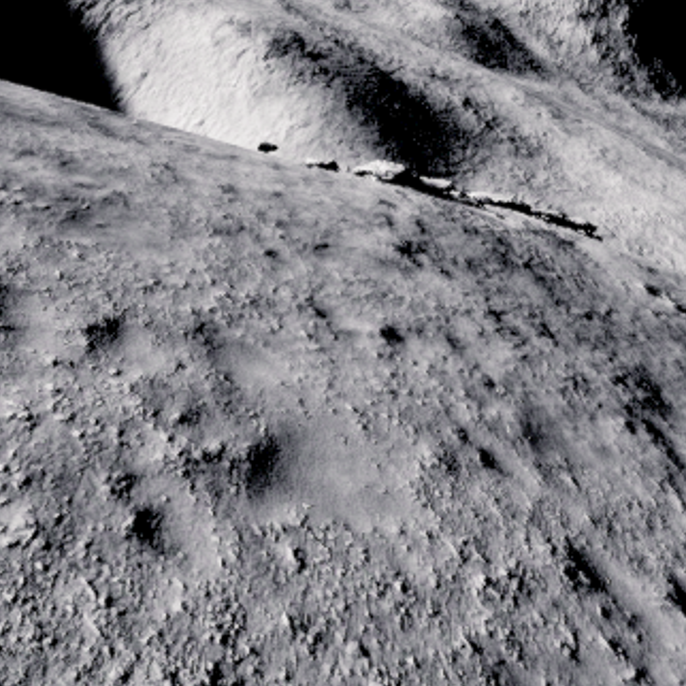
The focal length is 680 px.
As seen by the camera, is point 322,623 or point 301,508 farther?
point 301,508

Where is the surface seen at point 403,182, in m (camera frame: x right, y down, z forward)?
(1.57, -4.65, 20.92)

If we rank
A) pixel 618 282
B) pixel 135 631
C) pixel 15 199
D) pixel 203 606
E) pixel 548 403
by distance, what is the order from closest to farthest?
pixel 135 631
pixel 203 606
pixel 15 199
pixel 548 403
pixel 618 282

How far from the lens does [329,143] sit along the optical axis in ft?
246

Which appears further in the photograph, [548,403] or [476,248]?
[476,248]

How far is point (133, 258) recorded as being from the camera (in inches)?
295

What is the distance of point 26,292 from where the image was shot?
5893 millimetres

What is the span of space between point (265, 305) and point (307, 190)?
6197 millimetres

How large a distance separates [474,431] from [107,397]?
4.18 meters

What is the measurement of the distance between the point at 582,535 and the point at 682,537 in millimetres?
1635

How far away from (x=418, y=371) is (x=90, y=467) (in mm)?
4781

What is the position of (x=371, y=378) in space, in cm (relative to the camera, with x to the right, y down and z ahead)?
(26, 40, 774)

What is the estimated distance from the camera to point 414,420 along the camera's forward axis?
7.35 metres

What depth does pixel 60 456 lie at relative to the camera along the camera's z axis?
14.5 feet

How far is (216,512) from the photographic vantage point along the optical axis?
4738mm

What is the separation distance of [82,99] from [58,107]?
69867mm

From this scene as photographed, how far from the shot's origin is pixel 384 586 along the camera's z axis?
16.3 ft

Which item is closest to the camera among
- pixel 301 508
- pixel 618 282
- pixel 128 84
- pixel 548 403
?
pixel 301 508

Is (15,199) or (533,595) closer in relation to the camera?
(533,595)

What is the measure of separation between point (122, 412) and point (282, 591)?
1872mm

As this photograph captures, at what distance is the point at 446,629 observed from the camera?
4923 mm

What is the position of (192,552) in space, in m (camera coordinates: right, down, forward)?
(-1.00, 1.38, 4.31)

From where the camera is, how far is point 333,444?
20.4 feet
